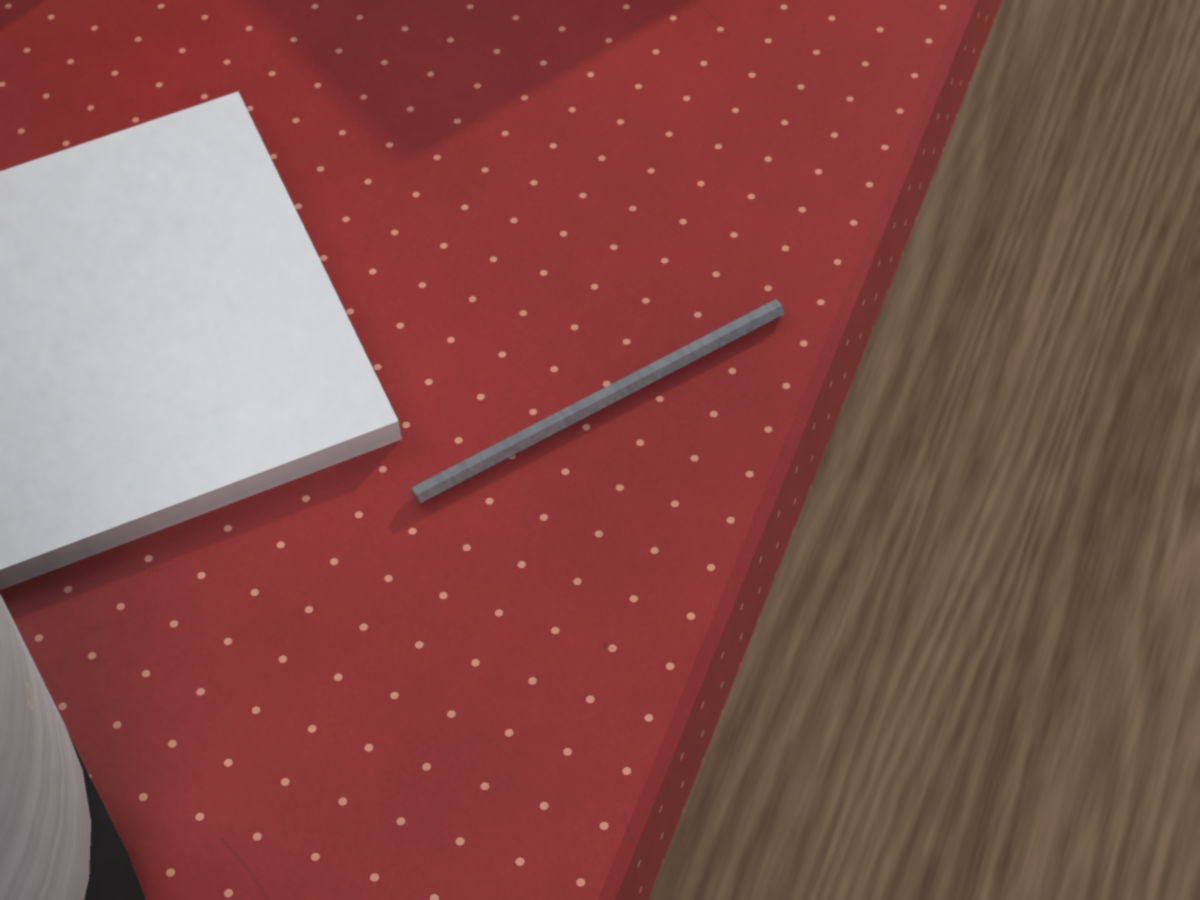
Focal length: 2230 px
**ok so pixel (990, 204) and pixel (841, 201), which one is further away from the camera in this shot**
Pixel (990, 204).

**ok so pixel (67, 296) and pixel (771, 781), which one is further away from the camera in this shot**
Pixel (771, 781).

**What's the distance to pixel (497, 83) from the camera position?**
416 mm.

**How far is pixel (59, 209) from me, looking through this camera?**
395 mm.

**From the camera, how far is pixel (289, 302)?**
381 mm.

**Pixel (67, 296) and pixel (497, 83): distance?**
90 mm.

